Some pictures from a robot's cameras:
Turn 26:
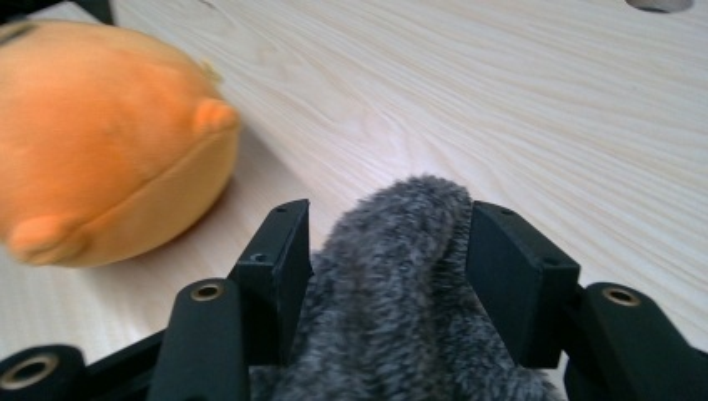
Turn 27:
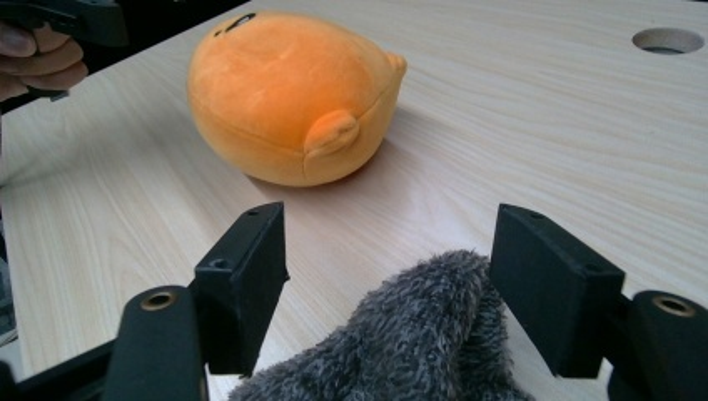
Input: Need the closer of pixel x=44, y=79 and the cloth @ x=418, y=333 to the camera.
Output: The cloth @ x=418, y=333.
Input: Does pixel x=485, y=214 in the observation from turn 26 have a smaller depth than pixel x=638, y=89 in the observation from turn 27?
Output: Yes.
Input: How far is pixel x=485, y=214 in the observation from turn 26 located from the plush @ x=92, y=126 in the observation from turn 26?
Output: 16.1 cm.
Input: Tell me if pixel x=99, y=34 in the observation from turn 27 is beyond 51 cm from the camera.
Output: No.
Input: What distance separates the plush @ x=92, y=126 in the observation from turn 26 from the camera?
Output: 15.4 cm.
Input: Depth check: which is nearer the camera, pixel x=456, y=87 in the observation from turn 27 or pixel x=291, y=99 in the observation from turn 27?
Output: Pixel x=291, y=99 in the observation from turn 27.
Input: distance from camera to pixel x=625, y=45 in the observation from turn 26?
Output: 27.6 cm.
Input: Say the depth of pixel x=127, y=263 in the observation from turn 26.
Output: 20.8 cm.
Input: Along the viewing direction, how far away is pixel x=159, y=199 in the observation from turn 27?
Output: 29.2 cm.
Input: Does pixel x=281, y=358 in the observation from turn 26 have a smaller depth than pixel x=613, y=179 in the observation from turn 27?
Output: Yes.
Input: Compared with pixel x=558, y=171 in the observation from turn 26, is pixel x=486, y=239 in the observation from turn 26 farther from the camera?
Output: No.
